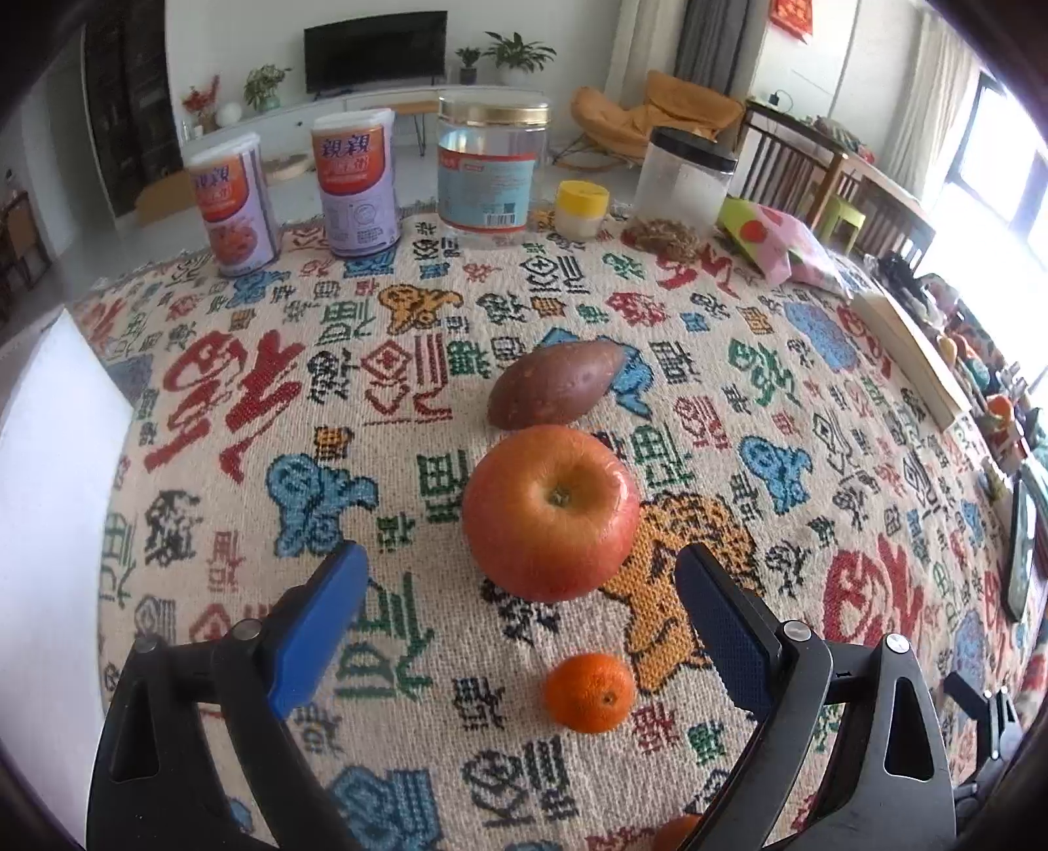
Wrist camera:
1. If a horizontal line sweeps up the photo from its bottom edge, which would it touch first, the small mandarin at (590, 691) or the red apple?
The small mandarin
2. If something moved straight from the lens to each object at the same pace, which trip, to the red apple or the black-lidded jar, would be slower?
The black-lidded jar
